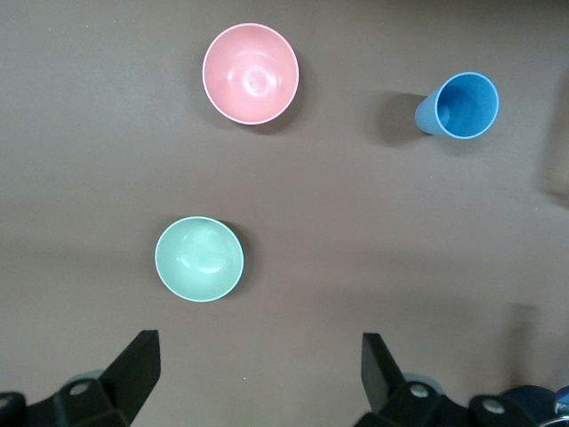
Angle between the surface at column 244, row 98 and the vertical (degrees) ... 73
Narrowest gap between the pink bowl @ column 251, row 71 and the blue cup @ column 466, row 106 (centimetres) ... 17.5
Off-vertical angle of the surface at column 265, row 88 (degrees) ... 80
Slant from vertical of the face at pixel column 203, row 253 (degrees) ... 89
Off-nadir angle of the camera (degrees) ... 9
